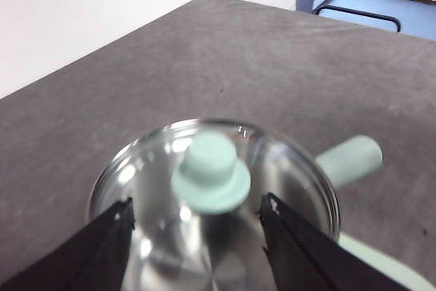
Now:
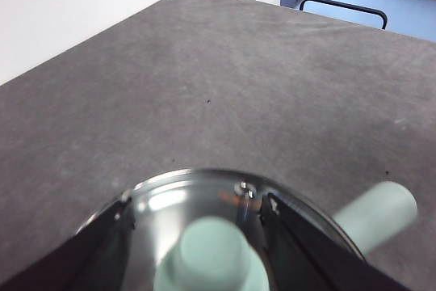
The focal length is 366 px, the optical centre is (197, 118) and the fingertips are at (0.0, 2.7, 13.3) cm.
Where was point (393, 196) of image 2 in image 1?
[363, 146]
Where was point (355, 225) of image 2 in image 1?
[330, 164]
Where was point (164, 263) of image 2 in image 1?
[178, 166]
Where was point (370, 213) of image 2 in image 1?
[342, 157]
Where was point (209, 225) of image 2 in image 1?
[210, 136]
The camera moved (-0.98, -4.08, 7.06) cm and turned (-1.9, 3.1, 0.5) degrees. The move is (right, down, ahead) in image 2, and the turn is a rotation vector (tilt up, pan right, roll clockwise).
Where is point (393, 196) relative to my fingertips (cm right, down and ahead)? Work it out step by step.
Match in image 1: (363, 146)
Lens distortion: small
Without the rotation = (363, 146) rotated by (1.9, -3.1, -0.5) degrees = (340, 132)
Shift in y = 132 - 196 = -64 px
Pixels from centre = 132 - 118 = 14 px
Depth = (focal length × move down - pixels from centre × move ahead) / shift = (366 × (-4.08) - 14 × 7.06) / (-64) = (-1493.28 - 98.84) / (-64) = -1592.12 / (-64) = 24.9 cm
Right of the camera = (x - centre x) × depth / focal length = (393 - 197) × 24.9 / 366 = 13.3 cm
Down from the camera = (y - centre y) × depth / focal length = (196 - 118) × 24.9 / 366 = 5.3 cm
Offset = (right, down, depth) - fingertips = (13.3, 5.3, 24.9) - (0.0, 2.7, 13.3) = (13.3, 2.6, 11.6) cm
Would the fingertips close on that exact spot? no
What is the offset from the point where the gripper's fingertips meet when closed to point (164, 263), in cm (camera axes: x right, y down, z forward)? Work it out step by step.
Match in image 1: (178, 166)
Lens distortion: small
Without the rotation = (178, 166) rotated by (1.9, -3.1, -0.5) degrees = (159, 154)
Shift in y = 154 - 263 = -109 px
Pixels from centre = 154 - 118 = 36 px
Depth = (focal length × move down - pixels from centre × move ahead) / shift = (366 × (-4.08) - 36 × 7.06) / (-109) = (-1493.28 - 254.16) / (-109) = -1747.44 / (-109) = 16.0 cm
Right of the camera = (x - centre x) × depth / focal length = (164 - 197) × 16.0 / 366 = -1.4 cm
Down from the camera = (y - centre y) × depth / focal length = (263 - 118) × 16.0 / 366 = 6.3 cm
Offset = (right, down, depth) - fingertips = (-1.4, 6.3, 16.0) - (0.0, 2.7, 13.3) = (-1.4, 3.6, 2.7) cm
Would the fingertips close on that exact spot? no
